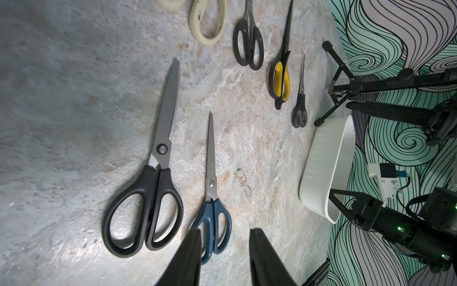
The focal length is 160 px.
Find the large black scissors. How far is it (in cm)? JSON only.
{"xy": [153, 185], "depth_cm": 14.6}
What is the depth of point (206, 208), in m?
0.192
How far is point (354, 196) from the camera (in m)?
0.376
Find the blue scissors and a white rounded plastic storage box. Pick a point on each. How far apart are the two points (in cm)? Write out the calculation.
Blue scissors: at (211, 209), depth ≈ 19.8 cm
White rounded plastic storage box: at (329, 163), depth ≈ 36.6 cm
Difference across the image ≈ 25.7 cm
Depth difference = 36.6 - 19.8 = 16.8 cm
Straight-line distance = √(difference across the image² + depth difference²) = √(25.7² + 16.8²) = 30.7 cm
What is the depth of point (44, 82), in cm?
10.2
